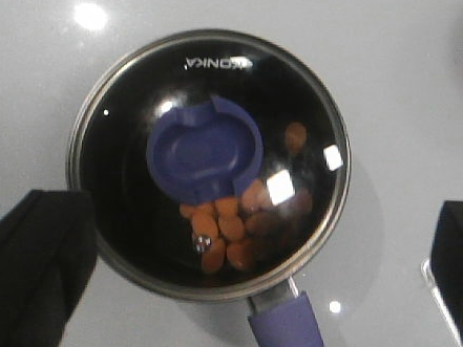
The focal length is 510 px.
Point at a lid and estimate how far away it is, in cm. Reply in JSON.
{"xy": [211, 152], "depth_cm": 28.1}
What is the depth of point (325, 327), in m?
0.388
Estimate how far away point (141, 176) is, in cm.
32.8
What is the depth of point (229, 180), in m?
0.279
